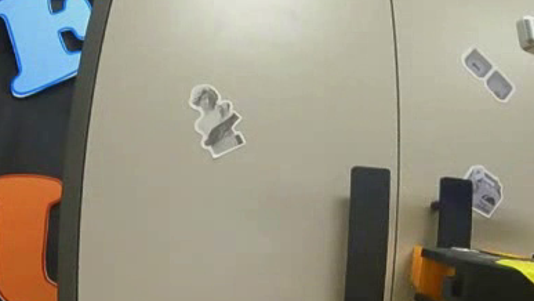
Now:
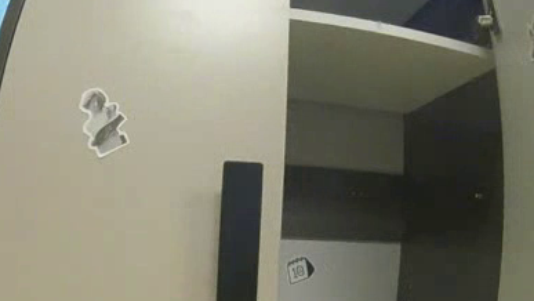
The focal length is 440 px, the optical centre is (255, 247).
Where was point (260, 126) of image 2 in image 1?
[374, 129]
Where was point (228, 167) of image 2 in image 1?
[355, 173]
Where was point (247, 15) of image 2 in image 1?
[352, 17]
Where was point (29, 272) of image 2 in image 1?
[135, 279]
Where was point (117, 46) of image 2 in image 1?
[225, 41]
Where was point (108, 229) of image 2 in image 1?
[224, 234]
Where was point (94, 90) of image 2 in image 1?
[204, 86]
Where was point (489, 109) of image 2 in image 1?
out of view
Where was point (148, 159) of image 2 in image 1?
[265, 161]
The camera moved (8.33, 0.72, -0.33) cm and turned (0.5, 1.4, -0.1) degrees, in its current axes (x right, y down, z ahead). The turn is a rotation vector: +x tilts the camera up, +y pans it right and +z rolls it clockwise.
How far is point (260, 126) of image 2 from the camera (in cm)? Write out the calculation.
Same point in image 1: (374, 129)
Lens distortion: too large to triangulate
Estimated depth ≈ 34.4 cm
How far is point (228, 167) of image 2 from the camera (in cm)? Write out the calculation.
Same point in image 1: (355, 173)
Lens distortion: too large to triangulate
Estimated depth ≈ 31.1 cm
